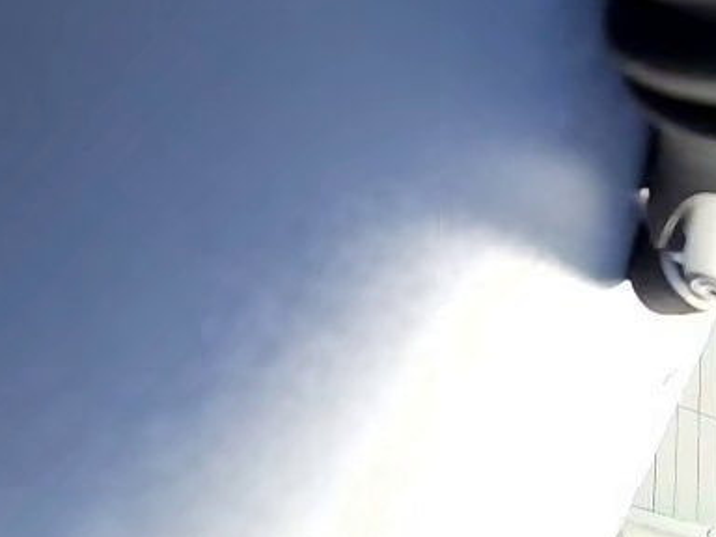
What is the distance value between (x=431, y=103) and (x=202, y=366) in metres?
0.03

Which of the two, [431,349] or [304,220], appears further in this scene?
[431,349]

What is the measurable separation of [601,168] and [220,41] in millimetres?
106

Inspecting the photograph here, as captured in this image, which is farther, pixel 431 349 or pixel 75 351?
pixel 431 349

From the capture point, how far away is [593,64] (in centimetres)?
7.3

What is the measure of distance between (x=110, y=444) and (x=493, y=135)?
0.148 ft

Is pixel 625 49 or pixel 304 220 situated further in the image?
pixel 625 49

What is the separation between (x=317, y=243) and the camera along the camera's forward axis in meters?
0.05

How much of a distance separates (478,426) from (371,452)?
0.195ft

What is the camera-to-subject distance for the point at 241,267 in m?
0.04

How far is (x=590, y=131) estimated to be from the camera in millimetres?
77

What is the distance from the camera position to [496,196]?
0.06 meters

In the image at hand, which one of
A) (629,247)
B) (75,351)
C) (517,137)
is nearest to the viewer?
(75,351)

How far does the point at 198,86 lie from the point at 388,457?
0.170 ft

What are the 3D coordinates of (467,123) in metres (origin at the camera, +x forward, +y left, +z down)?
(0.055, -0.011, -0.014)

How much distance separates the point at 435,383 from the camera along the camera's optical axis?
2.90 inches

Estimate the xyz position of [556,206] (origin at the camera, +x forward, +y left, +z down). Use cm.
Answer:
(7.5, -2.6, -0.8)

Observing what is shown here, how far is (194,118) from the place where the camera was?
0.127 feet

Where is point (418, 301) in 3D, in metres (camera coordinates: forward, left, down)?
(0.065, -0.007, 0.004)

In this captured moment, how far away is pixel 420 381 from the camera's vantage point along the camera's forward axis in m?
0.07

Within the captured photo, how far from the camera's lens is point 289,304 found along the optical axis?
5.0 cm

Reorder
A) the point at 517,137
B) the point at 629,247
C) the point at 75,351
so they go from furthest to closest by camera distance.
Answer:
the point at 629,247 → the point at 517,137 → the point at 75,351
